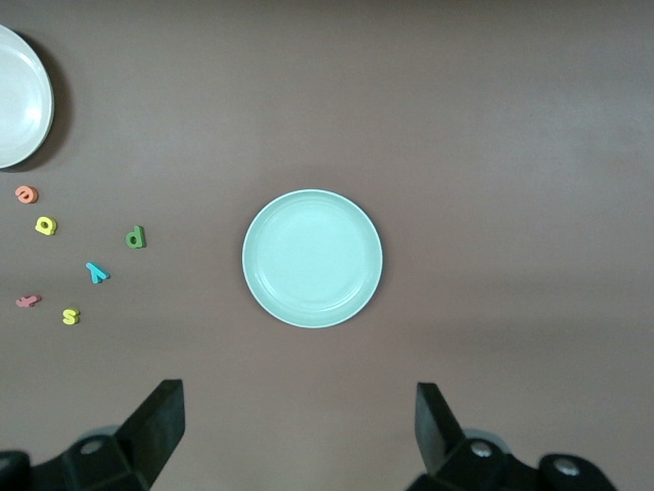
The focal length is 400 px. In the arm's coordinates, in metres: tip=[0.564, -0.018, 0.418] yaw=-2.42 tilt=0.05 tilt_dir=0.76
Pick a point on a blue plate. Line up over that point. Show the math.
Blue plate: at (312, 246)
Where the gripper would land: (334, 254)
Error right in the picture ≈ -0.033 m
Error up in the picture ≈ 0.013 m
Picture right, in the arm's axes = (cos(yaw), sin(yaw)) = (cos(-2.42), sin(-2.42)) = (-0.751, -0.661)
Picture up, in the arm's axes = (-sin(yaw), cos(yaw)) = (0.661, -0.751)
Move = error right * picture right + error up * picture up = -0.033 * (-0.751, -0.661) + 0.013 * (0.661, -0.751) = (0.033, 0.012) m
New position = tip + move = (0.564, -0.018) + (0.033, 0.012) = (0.597, -0.006) m
Distance to move = sqrt(0.033^2 + 0.012^2) = 0.035 m
Lined up before the move (within 0.02 m)? 0.035 >= 0.02, so no
